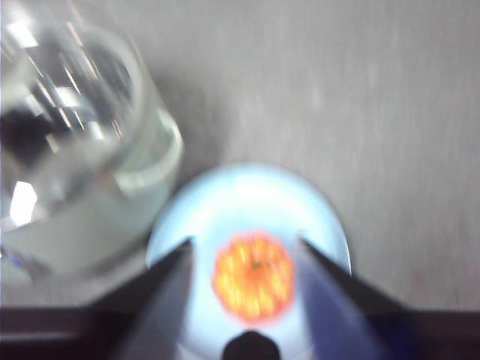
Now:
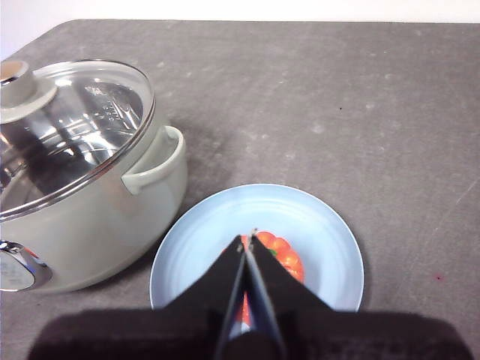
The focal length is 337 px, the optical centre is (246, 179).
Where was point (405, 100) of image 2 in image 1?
[411, 73]
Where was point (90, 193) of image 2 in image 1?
[84, 202]
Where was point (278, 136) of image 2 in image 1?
[275, 106]
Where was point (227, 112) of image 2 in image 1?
[220, 67]
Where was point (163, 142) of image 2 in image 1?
[157, 136]
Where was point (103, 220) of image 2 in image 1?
[98, 223]
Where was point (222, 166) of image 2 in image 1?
[214, 138]
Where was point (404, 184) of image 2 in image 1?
[398, 175]
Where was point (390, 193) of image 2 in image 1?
[383, 184]
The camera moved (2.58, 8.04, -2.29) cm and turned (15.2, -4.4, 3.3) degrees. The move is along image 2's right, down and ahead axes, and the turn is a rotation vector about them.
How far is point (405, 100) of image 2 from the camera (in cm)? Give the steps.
Same point in image 1: (411, 73)
Lens distortion: small
With the camera's turn undone = (411, 73) rotated by (-15.2, 4.4, -3.3) degrees = (431, 154)
Shift in y = 154 - 100 = 54 px
Pixels from centre = 154 - 179 = -25 px
Depth = (focal length · move down - pixels from centre · move ahead) / shift = (337 · 8.04 - (-25) · (-2.29)) / 54 = (2709.48 - 57.25) / 54 = 2652.23 / 54 = 49.1 cm
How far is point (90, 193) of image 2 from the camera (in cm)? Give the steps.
Same point in image 1: (84, 202)
Lens distortion: small
With the camera's turn undone = (84, 202) rotated by (-15.2, 4.4, -3.3) degrees = (111, 302)
Shift in y = 302 - 193 = 109 px
Pixels from centre = 302 - 179 = 123 px
Depth = (focal length · move down - pixels from centre · move ahead) / shift = (337 · 8.04 - 123 · (-2.29)) / 109 = (2709.48 - (-281.67)) / 109 = 2991.15 / 109 = 27.4 cm
